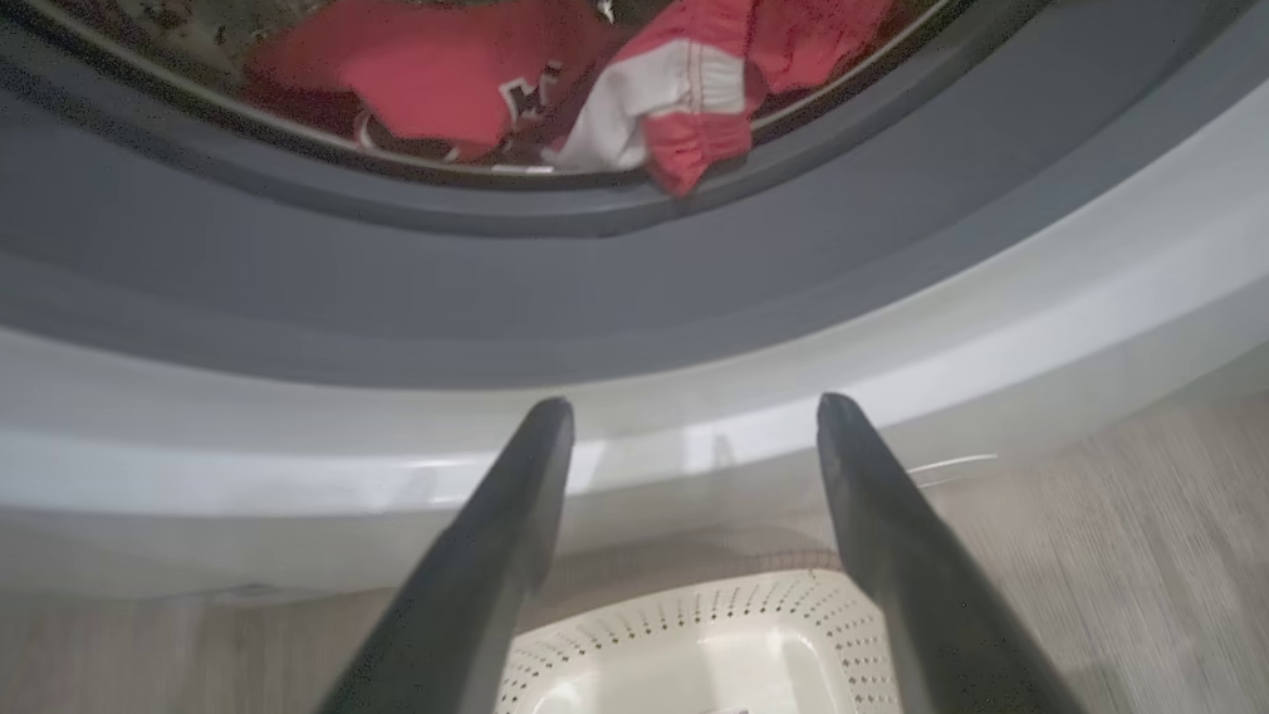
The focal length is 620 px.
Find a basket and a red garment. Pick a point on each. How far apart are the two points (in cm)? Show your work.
Basket: pixel (701, 697), depth ~ 47.7 cm
Red garment: pixel (769, 24), depth ~ 21.1 cm
Difference in the image plane ~ 37.1 cm
Depth difference = 47.7 - 21.1 = 26.6 cm
Straight-line distance = sqrt(difference in the image plane**2 + depth difference**2) = sqrt(37.1**2 + 26.6**2) = 45.7 cm
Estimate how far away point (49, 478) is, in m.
0.20
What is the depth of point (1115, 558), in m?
0.54
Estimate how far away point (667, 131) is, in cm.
22.3
